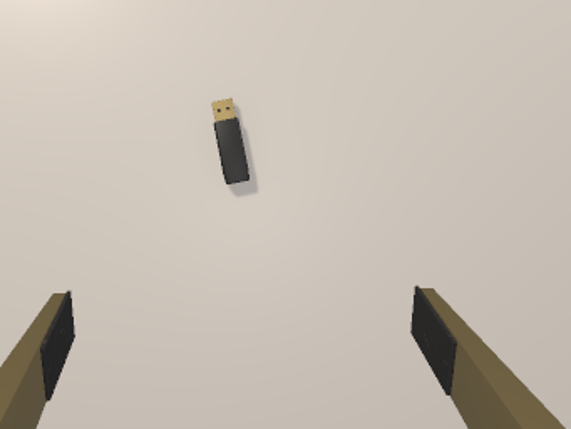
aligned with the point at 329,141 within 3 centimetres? Nope.
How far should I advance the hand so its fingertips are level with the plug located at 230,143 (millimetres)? Roughly 175 millimetres ahead of the tips.
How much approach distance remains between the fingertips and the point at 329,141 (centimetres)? Roughly 17.9 centimetres.
